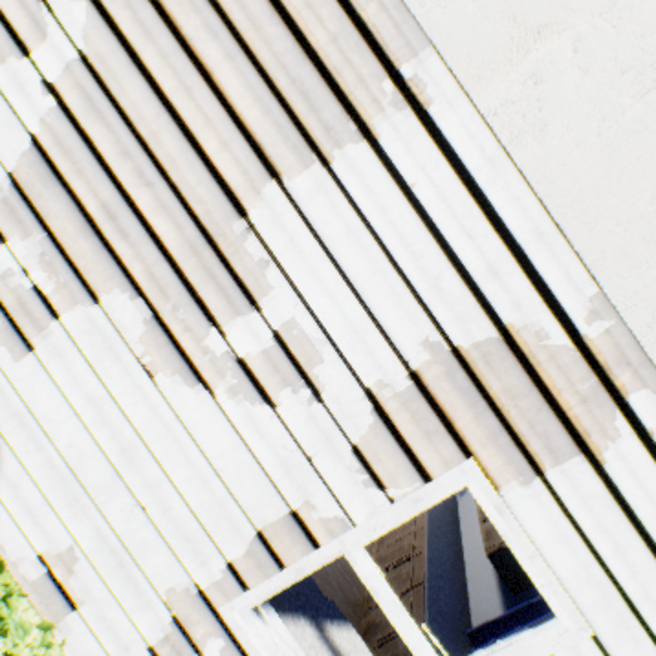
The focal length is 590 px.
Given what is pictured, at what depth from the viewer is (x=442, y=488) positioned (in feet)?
9.49

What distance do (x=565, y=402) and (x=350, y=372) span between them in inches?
40.1

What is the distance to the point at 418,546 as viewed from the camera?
7.25 m

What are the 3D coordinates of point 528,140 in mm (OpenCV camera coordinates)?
(904, -848, 2611)

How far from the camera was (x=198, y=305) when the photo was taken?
9.80 ft

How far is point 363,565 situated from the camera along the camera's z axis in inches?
119

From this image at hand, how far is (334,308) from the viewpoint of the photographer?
2871 mm

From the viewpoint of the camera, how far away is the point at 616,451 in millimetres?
2743

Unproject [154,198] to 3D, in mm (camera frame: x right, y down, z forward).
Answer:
(-871, -653, 2946)

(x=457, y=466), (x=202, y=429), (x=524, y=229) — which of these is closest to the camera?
(x=524, y=229)

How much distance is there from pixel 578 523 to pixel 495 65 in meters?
2.17

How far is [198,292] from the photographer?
298cm

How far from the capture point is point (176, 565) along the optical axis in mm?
3218

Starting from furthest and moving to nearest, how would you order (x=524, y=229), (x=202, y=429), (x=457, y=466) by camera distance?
1. (x=202, y=429)
2. (x=457, y=466)
3. (x=524, y=229)

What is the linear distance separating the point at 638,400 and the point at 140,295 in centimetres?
247

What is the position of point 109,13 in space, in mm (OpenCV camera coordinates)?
(-1074, -1545, 2851)

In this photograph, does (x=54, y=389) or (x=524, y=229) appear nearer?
(x=524, y=229)

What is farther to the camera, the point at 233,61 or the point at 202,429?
the point at 202,429

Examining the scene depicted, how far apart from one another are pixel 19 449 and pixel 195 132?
1.99 meters

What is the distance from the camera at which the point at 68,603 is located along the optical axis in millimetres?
3368

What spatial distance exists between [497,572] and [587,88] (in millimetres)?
5774

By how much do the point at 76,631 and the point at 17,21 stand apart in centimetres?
330

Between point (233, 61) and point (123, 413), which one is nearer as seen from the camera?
point (233, 61)
